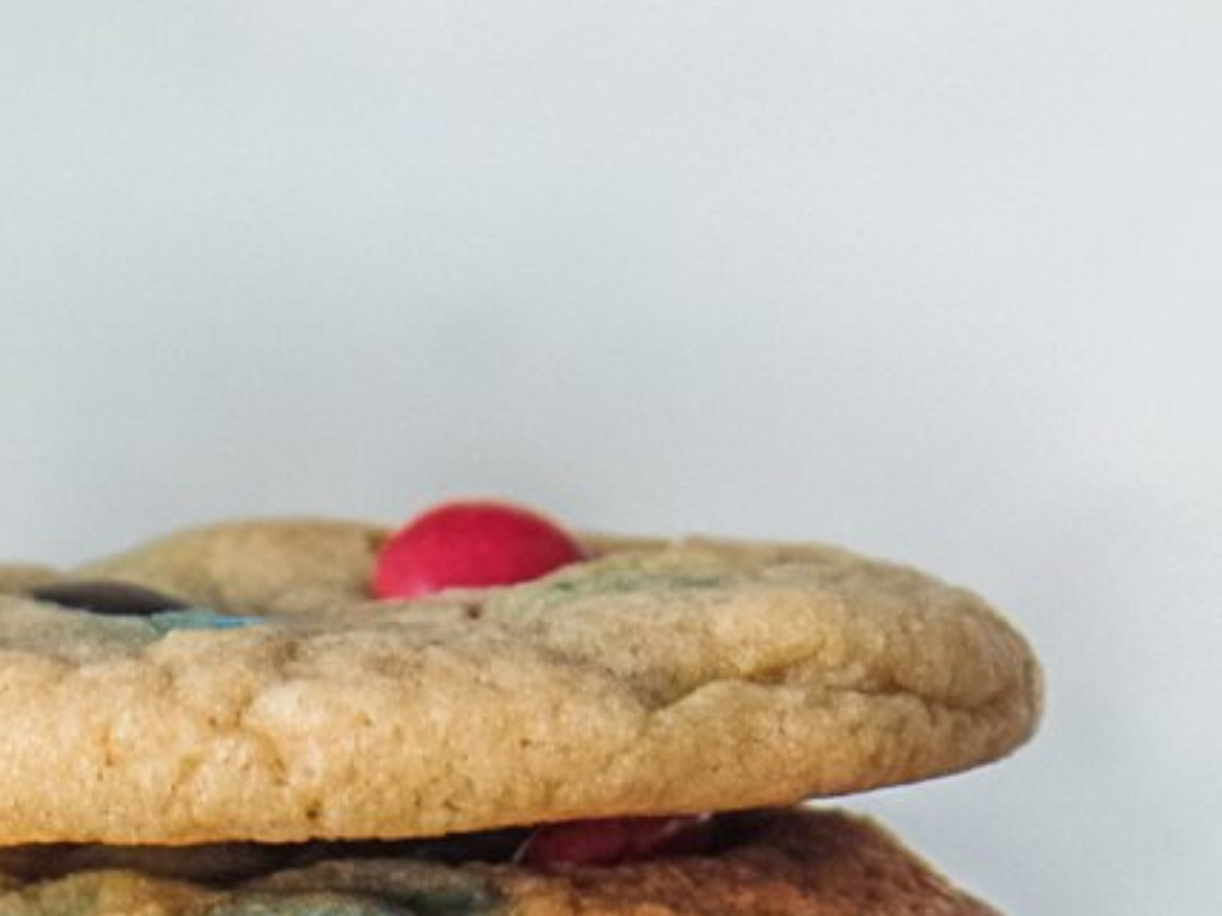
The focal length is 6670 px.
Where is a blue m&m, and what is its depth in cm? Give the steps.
Location: (138, 603)
Edge pixels: (29, 589), (266, 620)
Apparent size = √((266 - 29)² + (620 - 589)²) = 239 px
Actual size ≈ 1.3 cm
Depth = focal length · actual size / apparent size = 6670 · 1.3 / 239 = 36.3 cm
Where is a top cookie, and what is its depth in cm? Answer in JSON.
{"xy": [341, 697], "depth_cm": 33.9}
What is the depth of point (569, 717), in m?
0.34
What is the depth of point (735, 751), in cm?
34.3
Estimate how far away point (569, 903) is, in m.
0.35
